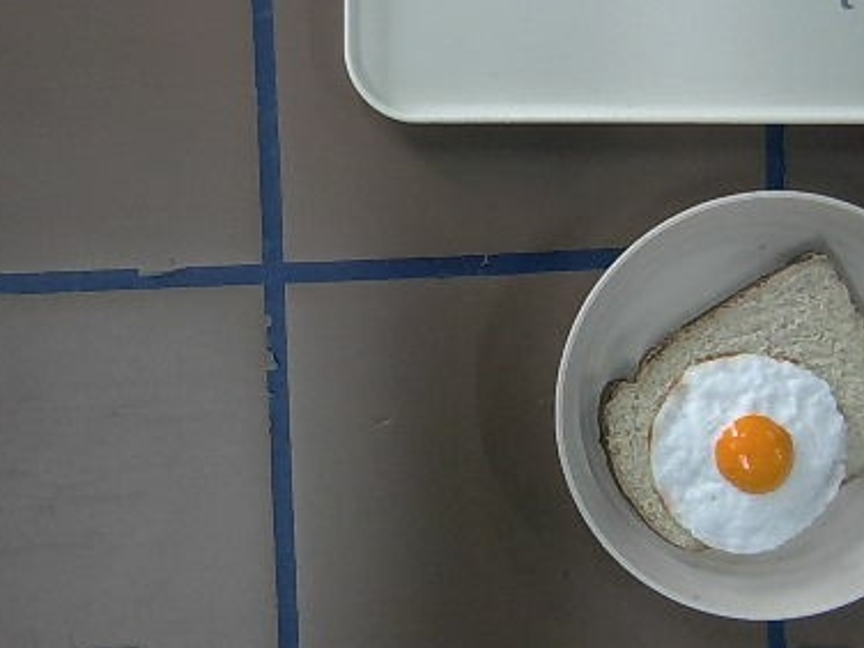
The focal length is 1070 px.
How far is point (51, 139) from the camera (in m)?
0.50
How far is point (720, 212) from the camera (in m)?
0.48
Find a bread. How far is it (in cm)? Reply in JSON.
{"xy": [796, 313], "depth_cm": 49.1}
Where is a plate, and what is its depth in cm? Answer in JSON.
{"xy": [695, 260], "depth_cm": 49.4}
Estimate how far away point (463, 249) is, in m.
0.51
